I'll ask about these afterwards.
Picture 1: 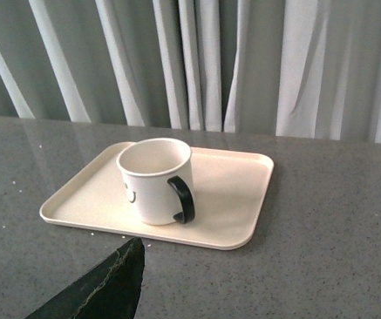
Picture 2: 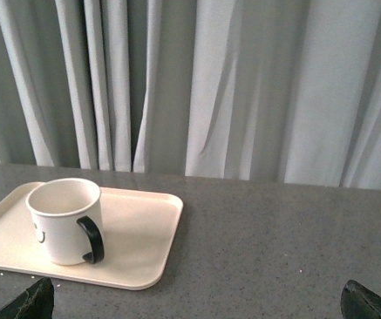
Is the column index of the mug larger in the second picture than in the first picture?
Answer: no
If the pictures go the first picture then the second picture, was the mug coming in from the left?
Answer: no
